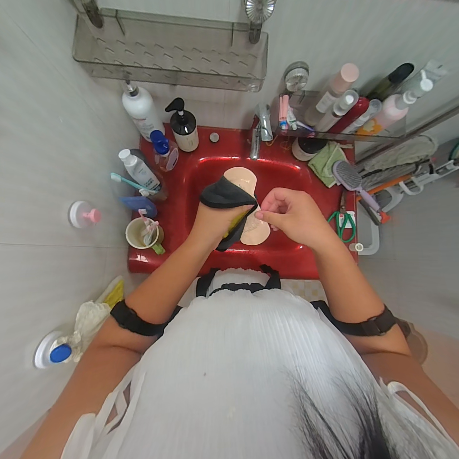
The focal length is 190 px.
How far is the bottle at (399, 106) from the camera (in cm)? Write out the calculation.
Opposite edges: (358, 135), (424, 69)
Real size ≈ 22.4 cm
Apparent size = sqrt((424 - 358)^2 + (135 - 69)^2) = 93 px
Distance from the camera = focal length * real size / apparent size = 190 * 22.4 / 93 = 45.8 cm
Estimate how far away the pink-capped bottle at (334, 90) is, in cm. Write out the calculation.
Opposite edges: (356, 66), (304, 122)
Real size ≈ 19.1 cm
Apparent size = sqrt((356 - 304)^2 + (122 - 66)^2) = 76 px
Distance from the camera = focal length * real size / apparent size = 190 * 19.1 / 76 = 47.8 cm
